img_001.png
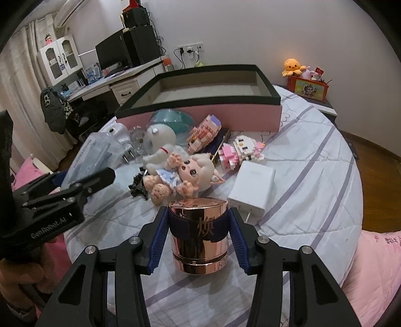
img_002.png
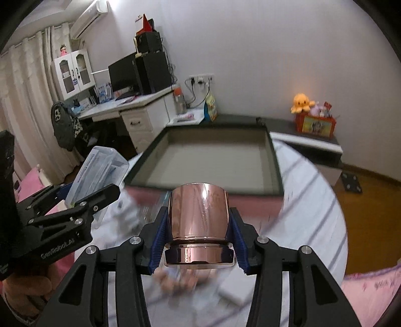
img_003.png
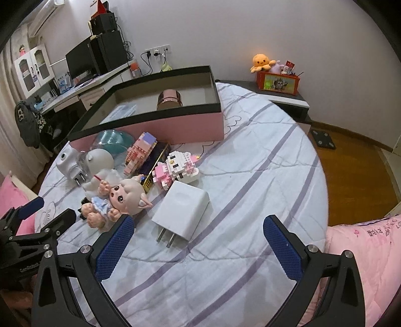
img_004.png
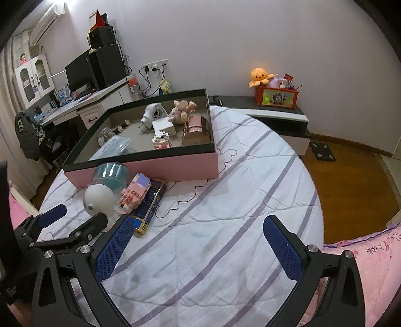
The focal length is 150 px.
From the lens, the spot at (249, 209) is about 18 centimetres away.
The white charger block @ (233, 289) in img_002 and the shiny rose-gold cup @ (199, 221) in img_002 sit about 15 centimetres from each other.
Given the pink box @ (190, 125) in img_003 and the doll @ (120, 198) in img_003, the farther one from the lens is the pink box.
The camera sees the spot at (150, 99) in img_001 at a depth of 35 centimetres.
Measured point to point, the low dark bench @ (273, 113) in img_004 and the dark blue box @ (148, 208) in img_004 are 107 centimetres apart.
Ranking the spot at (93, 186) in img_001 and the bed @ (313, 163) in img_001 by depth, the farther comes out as the bed @ (313, 163) in img_001.
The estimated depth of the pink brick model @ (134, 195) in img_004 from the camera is 17 centimetres.
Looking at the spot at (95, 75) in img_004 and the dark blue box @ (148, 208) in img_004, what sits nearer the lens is the dark blue box @ (148, 208) in img_004.
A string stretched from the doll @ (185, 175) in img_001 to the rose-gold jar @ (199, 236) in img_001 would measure 7 centimetres.
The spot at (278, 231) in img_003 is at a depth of 8 centimetres.
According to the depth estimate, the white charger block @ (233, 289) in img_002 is 16 centimetres from the camera.
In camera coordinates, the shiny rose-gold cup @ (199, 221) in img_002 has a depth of 9 centimetres.
